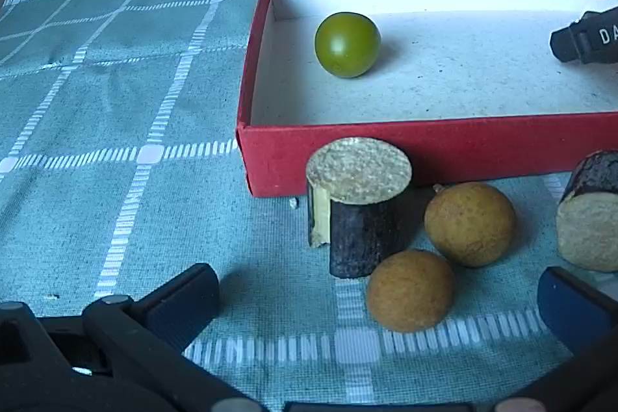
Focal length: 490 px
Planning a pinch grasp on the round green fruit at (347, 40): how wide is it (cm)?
3.3 centimeters.
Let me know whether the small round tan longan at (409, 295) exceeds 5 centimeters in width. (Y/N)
N.
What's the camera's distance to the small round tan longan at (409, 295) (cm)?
13.1 centimeters.
